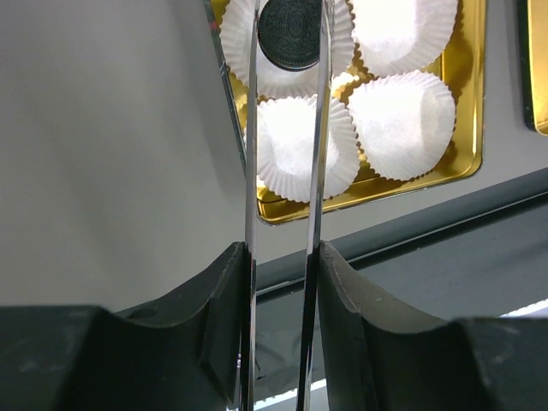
In three-dimensional space, how far apart are the gold tray at [458, 163] and the surface at [354, 20]? [centimetres] Return JSON. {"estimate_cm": 13.5}
In three-dimensional space, how far apart are the surface at [281, 208] and the white liner at [282, 81]? [centimetres] Return JSON. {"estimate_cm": 9.1}
In three-dimensional space, how far apart are the surface at [276, 342] and the surface at [529, 229]? [centimetres] Return JSON. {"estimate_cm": 28.0}
